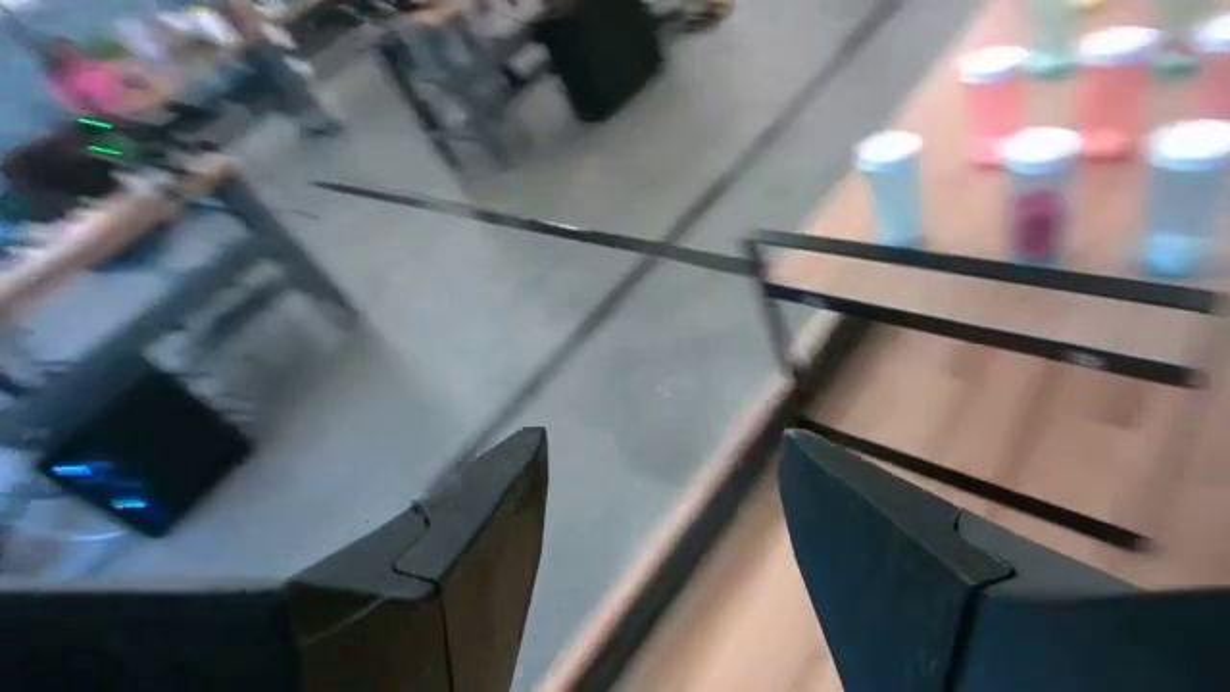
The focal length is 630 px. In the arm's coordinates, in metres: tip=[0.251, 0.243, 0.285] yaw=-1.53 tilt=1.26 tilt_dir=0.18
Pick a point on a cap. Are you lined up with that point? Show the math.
Cap: pixel (1188, 145)
Going straight down, the gripper lands: below the image
Error right in the image ≈ 0.186 m
Error up in the image ≈ 0.159 m
Image right, in the arm's axes = (cos(yaw), sin(yaw)) = (cos(-1.53), sin(-1.53)) = (0.041, -0.999)
Image up, in the arm's axes = (-sin(yaw), cos(yaw)) = (0.999, 0.041)
Move = error right × image right + error up × image up = 0.186 × (0.041, -0.999) + 0.159 × (0.999, 0.041) = (0.166, -0.179) m
New position = tip + move = (0.251, 0.243) + (0.166, -0.179) = (0.417, 0.064) m
Length of the move = √(0.166² + (-0.179)²) = 0.244 m
Lined up (within 0.02 m)? 0.244 ≥ 0.02, so no
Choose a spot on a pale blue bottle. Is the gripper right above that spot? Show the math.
Pale blue bottle: pixel (886, 152)
Going straight down, the gripper lands: below the image
Error right in the image ≈ 0.096 m
Error up in the image ≈ 0.224 m
Image right, in the arm's axes = (cos(yaw), sin(yaw)) = (cos(-1.53), sin(-1.53)) = (0.041, -0.999)
Image up, in the arm's axes = (-sin(yaw), cos(yaw)) = (0.999, 0.041)
Move = error right × image right + error up × image up = 0.096 × (0.041, -0.999) + 0.224 × (0.999, 0.041) = (0.228, -0.087) m
New position = tip + move = (0.251, 0.243) + (0.228, -0.087) = (0.479, 0.156) m
Length of the move = √(0.228² + (-0.087)²) = 0.244 m
Lined up (within 0.02 m)? 0.244 ≥ 0.02, so no
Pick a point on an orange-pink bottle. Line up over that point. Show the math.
Orange-pink bottle: pixel (992, 66)
Going straight down, the gripper lands: below the image
Error right in the image ≈ 0.165 m
Error up in the image ≈ 0.268 m
Image right, in the arm's axes = (cos(yaw), sin(yaw)) = (cos(-1.53), sin(-1.53)) = (0.041, -0.999)
Image up, in the arm's axes = (-sin(yaw), cos(yaw)) = (0.999, 0.041)
Move = error right × image right + error up × image up = 0.165 × (0.041, -0.999) + 0.268 × (0.999, 0.041) = (0.274, -0.154) m
New position = tip + move = (0.251, 0.243) + (0.274, -0.154) = (0.525, 0.089) m
Length of the move = √(0.274² + (-0.154)²) = 0.314 m
Already lined up (within 0.02 m)? 0.314 ≥ 0.02, so no
